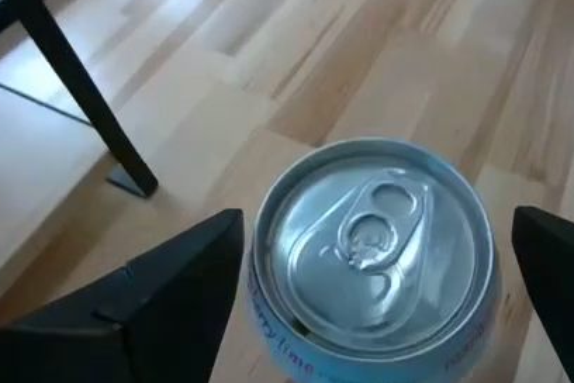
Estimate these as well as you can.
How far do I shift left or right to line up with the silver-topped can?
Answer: Left by 3 millimetres.
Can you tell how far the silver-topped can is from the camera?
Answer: Around 103 millimetres.
